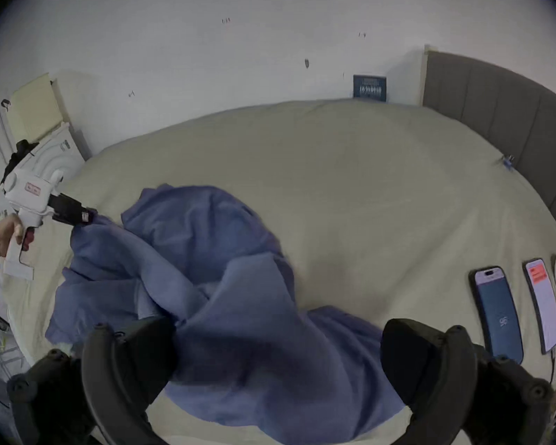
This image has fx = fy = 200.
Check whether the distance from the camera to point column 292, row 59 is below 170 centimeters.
Yes.
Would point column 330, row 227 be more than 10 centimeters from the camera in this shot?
Yes.
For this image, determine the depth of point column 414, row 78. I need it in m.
It's 0.675 meters away.
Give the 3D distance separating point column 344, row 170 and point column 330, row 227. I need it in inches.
5.5 inches or so.
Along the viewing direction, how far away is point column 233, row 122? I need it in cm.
It's about 66.4 centimeters away.
